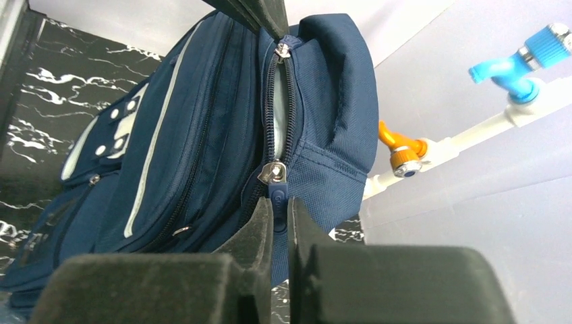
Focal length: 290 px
Along the tool axis, the bag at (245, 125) sits beyond the tool tip by 4.7 cm.
Straight-line range from the fingertips to the white pipe at (553, 99): 39.9 cm.
The lateral move that lines the hand up with the bag is 1.6 cm to the left.
